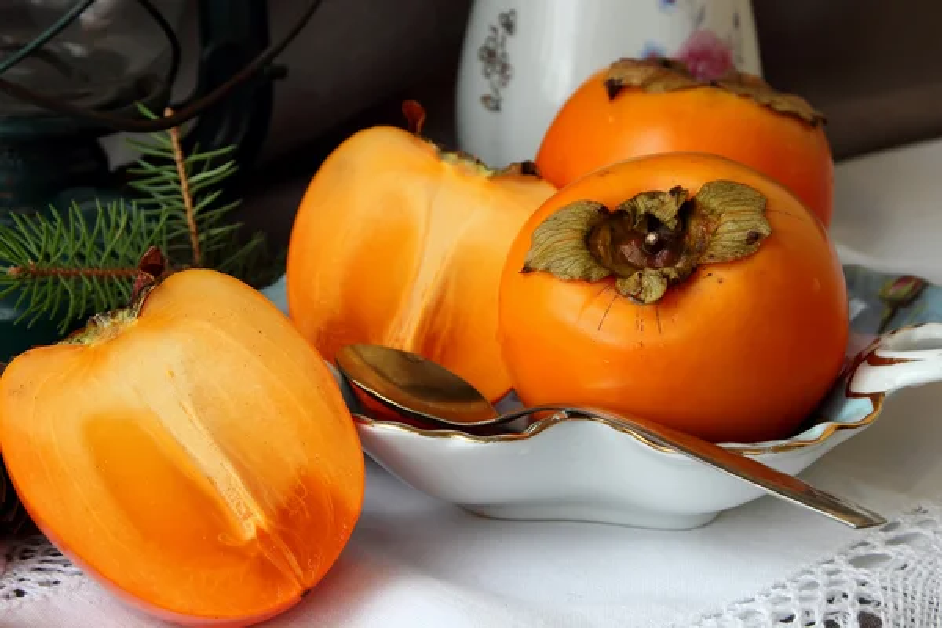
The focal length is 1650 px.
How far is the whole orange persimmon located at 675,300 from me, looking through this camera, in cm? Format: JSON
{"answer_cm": 35.9}
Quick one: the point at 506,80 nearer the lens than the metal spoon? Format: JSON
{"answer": false}
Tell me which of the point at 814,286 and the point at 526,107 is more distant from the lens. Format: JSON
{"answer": "point at 526,107"}
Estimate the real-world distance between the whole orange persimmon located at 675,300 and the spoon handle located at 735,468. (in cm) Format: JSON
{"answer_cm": 4.0}
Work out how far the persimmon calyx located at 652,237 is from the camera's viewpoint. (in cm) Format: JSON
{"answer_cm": 36.6}
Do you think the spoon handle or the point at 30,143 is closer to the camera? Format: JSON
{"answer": "spoon handle"}
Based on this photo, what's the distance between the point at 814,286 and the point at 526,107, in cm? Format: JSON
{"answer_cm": 20.7}
